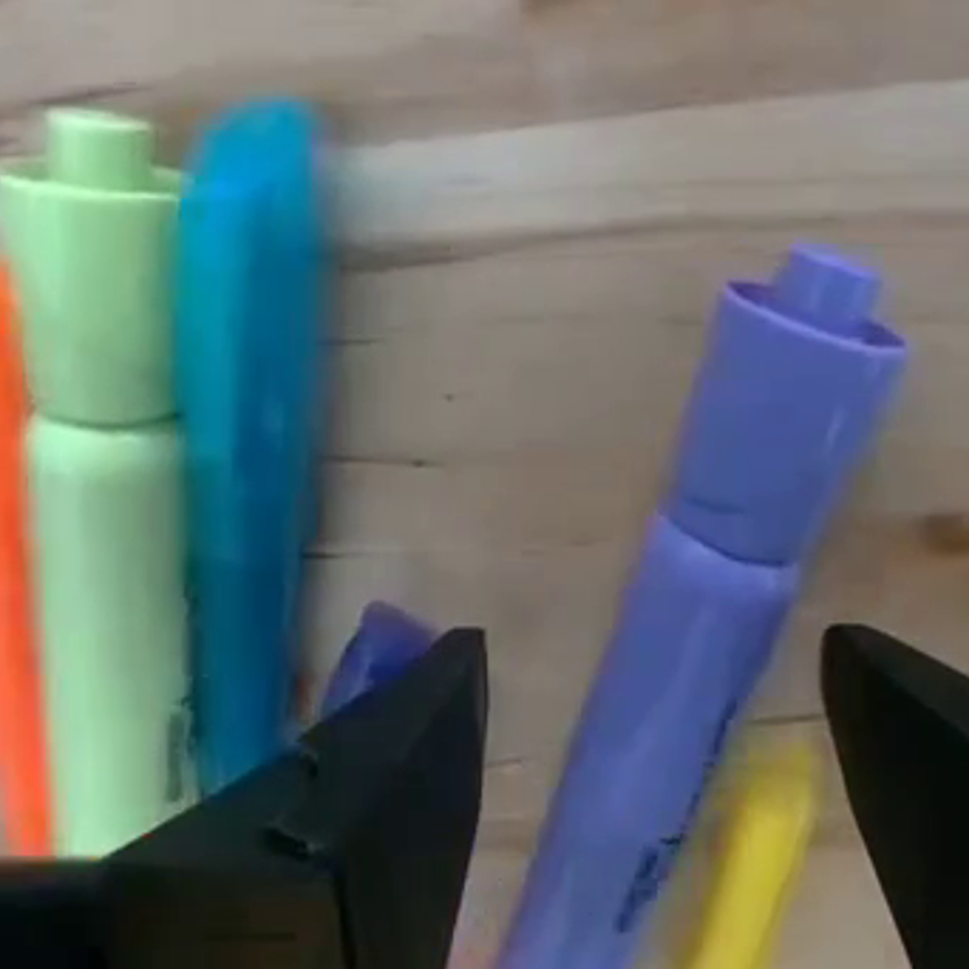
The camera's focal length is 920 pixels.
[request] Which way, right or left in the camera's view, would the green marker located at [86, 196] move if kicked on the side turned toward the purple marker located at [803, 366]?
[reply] left
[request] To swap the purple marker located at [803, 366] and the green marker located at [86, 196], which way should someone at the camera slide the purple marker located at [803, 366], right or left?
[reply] left
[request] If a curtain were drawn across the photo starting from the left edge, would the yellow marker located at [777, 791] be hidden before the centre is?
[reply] no
